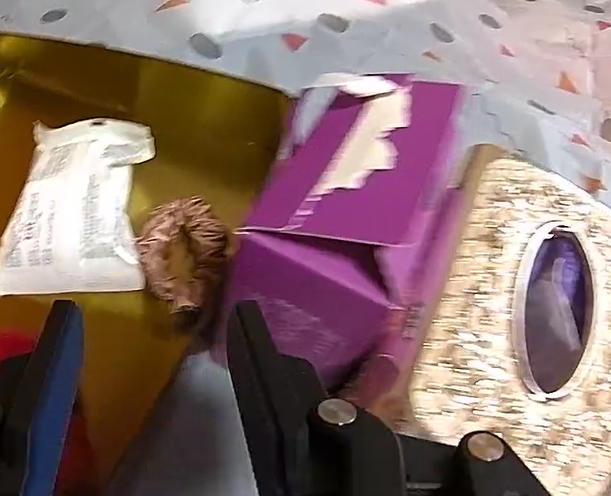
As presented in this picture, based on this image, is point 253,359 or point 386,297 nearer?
point 253,359

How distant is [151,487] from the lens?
0.701ft

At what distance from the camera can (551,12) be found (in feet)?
1.922

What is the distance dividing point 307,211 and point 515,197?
11.5cm

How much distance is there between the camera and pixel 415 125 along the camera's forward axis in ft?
0.601

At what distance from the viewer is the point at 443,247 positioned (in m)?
0.202

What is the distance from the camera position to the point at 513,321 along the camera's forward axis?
182mm

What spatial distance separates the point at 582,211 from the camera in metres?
0.226

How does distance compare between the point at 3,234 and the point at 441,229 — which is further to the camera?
the point at 3,234

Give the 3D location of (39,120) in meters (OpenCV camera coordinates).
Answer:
(-0.196, -0.094, 0.334)

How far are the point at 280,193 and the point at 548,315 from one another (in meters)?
0.119

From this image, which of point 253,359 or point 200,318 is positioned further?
point 200,318

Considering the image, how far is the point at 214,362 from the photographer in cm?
25.6

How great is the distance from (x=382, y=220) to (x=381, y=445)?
0.085m

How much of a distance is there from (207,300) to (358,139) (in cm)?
12.2

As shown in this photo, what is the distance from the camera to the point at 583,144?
1.421ft

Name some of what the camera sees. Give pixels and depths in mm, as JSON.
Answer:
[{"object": "torn purple carton", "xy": [341, 228], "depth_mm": 153}, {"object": "glittery tissue box", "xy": [539, 262], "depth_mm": 203}]

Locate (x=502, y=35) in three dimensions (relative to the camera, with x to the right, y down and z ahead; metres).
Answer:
(0.258, -0.242, 0.560)
